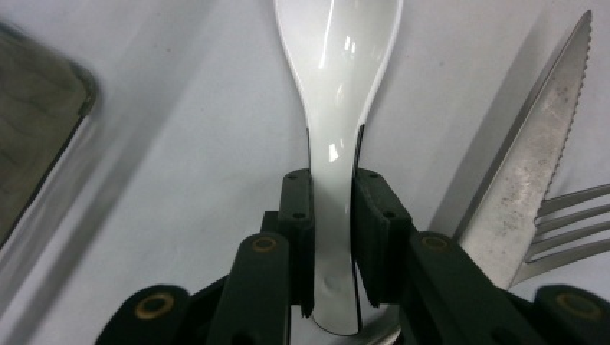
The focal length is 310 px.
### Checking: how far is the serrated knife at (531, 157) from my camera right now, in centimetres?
10.2 cm.

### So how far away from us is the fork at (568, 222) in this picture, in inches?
4.4 in.

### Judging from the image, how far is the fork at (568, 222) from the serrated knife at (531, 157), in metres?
0.032 m.

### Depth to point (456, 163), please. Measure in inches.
4.4 in.

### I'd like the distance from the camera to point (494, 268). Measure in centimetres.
10.5 cm.

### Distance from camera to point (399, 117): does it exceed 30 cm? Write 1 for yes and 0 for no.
0

